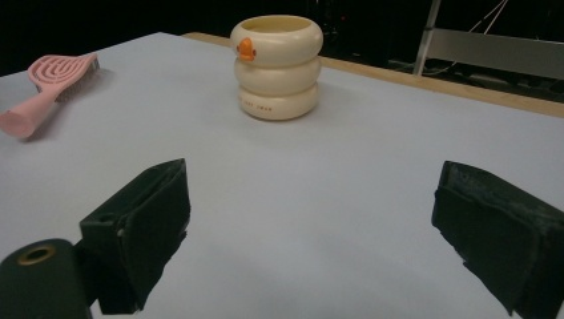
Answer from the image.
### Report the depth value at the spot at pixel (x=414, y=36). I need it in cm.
About 166.4 centimetres from the camera.

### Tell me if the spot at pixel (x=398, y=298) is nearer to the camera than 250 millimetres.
yes

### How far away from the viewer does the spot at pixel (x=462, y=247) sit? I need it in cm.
The depth is 7.7 centimetres.

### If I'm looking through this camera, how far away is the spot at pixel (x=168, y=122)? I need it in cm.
I'd say 34.5 centimetres.

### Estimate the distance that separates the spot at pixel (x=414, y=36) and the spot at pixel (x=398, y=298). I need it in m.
Straight line: 1.826 metres.

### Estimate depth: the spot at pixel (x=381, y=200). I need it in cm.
I'd say 24.0 centimetres.

